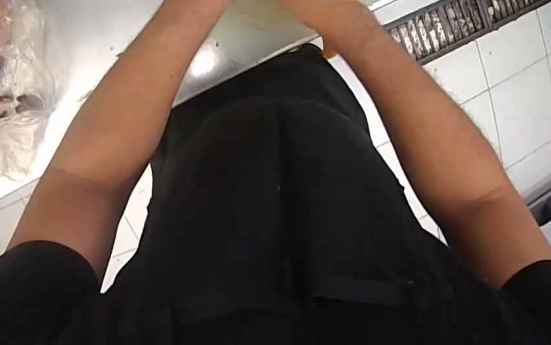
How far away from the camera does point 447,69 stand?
146.0cm

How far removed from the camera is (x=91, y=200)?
31.4 cm

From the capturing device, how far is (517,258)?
0.264 metres

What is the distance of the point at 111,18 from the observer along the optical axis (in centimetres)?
50.6

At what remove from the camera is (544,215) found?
1581 millimetres

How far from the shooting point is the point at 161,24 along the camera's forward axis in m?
0.377

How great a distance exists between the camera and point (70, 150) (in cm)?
31.7

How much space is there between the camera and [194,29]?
0.387 m

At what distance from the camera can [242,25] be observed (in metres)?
0.513
